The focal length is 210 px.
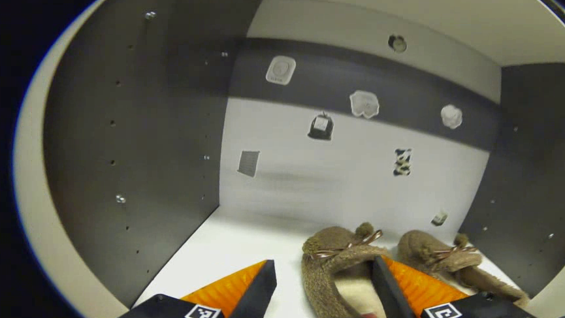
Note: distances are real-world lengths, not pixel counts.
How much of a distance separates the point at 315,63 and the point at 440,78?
0.208m

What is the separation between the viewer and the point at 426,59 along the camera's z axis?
0.240 metres

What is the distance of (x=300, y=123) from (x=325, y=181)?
0.114 m

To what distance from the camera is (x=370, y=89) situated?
0.275 m

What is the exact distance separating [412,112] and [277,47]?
0.238 meters

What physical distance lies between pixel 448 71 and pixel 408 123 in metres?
0.135

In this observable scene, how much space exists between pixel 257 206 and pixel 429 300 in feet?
1.071

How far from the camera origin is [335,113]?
29.5 cm

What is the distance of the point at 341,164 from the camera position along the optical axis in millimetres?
319

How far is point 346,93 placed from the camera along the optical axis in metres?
0.284

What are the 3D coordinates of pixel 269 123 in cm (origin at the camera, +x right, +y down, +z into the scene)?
(-2.1, -6.2, 31.6)

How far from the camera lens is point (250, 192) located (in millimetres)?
360

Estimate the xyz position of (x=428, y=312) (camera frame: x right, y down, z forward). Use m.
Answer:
(0.056, 0.074, 0.048)

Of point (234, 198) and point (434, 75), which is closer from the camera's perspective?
point (434, 75)

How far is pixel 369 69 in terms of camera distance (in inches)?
10.47

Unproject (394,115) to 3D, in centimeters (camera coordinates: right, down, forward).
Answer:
(16.9, -7.8, 28.1)

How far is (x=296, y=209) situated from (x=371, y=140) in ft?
0.611

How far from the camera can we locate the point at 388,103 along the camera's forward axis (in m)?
0.277

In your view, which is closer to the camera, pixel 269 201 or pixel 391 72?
pixel 391 72

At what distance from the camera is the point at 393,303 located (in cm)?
7.4
